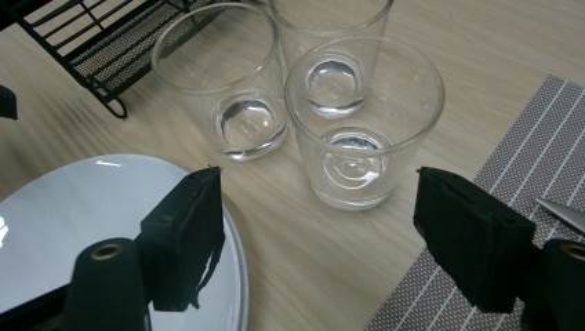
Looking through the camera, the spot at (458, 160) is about 0.209 metres away.
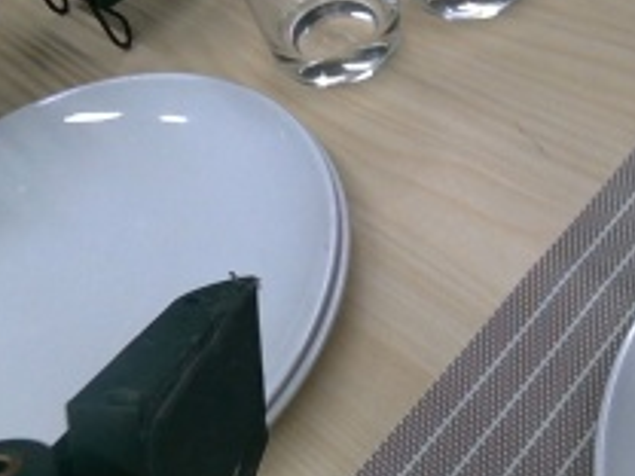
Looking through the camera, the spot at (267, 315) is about 0.240 metres away.
